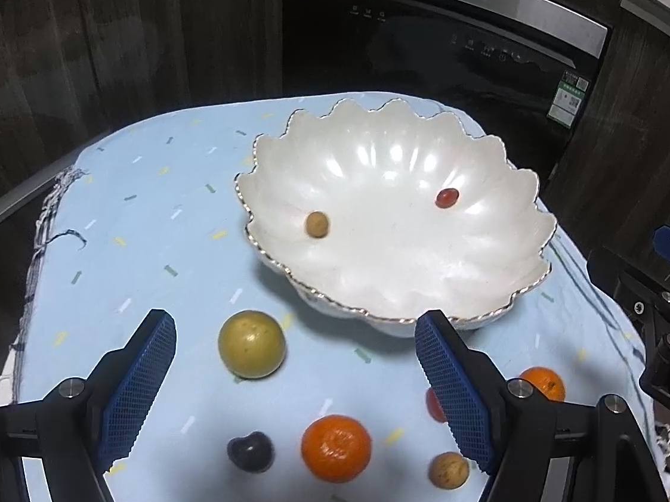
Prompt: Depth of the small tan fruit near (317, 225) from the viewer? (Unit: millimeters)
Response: About 329 millimeters.

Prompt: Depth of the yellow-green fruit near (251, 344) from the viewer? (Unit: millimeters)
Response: About 231 millimeters.

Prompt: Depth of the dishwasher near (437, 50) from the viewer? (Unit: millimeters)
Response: About 531 millimeters.

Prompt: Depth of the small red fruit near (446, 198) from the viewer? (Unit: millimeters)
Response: About 362 millimeters.

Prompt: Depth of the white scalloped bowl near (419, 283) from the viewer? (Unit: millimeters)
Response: About 302 millimeters.

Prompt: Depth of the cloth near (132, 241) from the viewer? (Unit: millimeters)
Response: About 337 millimeters.

